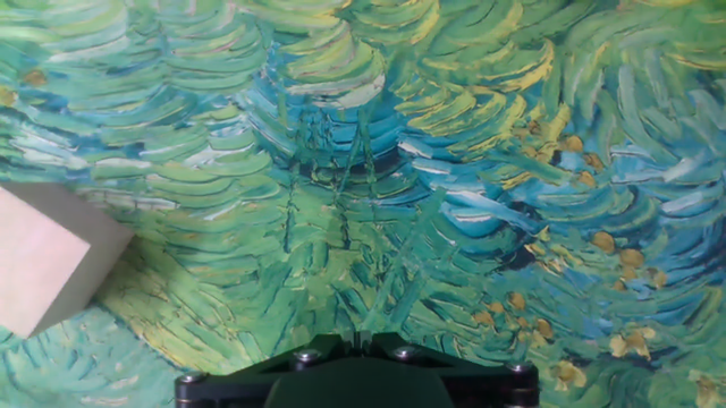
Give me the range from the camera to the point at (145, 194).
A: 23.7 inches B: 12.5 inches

B

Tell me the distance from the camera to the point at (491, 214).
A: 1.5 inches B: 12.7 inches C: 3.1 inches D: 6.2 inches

B

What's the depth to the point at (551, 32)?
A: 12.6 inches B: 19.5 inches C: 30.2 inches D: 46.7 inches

A

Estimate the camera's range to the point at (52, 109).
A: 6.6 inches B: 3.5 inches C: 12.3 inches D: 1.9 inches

C

